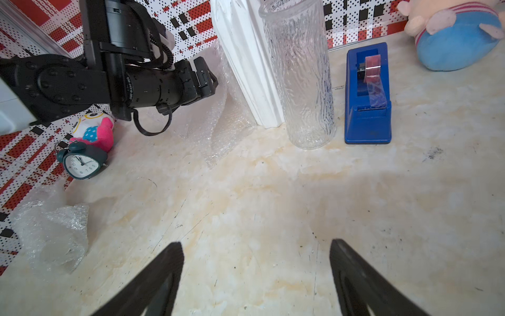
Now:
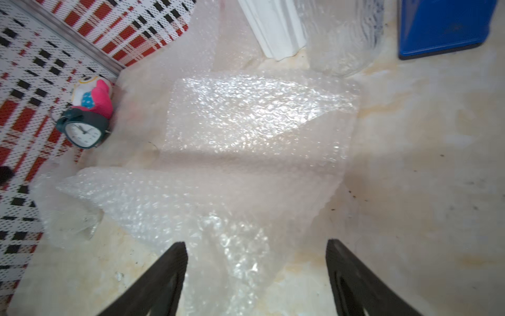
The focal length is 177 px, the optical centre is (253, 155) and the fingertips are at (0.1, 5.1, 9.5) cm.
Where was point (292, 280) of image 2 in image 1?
[270, 303]
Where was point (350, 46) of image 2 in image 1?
[314, 129]
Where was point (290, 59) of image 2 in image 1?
[275, 129]
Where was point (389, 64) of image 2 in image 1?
[339, 145]
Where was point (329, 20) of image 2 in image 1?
[301, 110]
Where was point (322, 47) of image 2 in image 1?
[296, 126]
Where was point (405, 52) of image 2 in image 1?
[348, 140]
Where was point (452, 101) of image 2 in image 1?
[374, 176]
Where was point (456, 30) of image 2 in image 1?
[373, 133]
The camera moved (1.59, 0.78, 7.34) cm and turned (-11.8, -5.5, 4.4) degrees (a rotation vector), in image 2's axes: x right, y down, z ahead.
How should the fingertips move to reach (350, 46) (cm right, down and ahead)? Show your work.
Same point in image 1: (314, 129)
Lens distortion: small, but non-square pixels can throw off triangulation
Depth by eye ~ 18.8 cm
Right of the camera ~ 10.3 cm
Down from the camera ~ -10.9 cm
From the fingertips = (right, down, depth) - fingertips = (10.3, -10.9, 18.8) - (0.1, 5.1, 9.5) = (10.2, -16.0, 9.3) cm
Is that point where the fingertips would close? no
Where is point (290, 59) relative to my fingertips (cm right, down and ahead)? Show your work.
Same point in image 1: (275, 129)
Lens distortion: small, but non-square pixels can throw off triangulation
Depth by eye ~ 26.9 cm
Right of the camera ~ 5.6 cm
Down from the camera ~ -13.7 cm
From the fingertips = (right, down, depth) - fingertips = (5.6, -13.7, 26.9) - (0.1, 5.1, 9.5) = (5.5, -18.8, 17.4) cm
Is that point where the fingertips would close? no
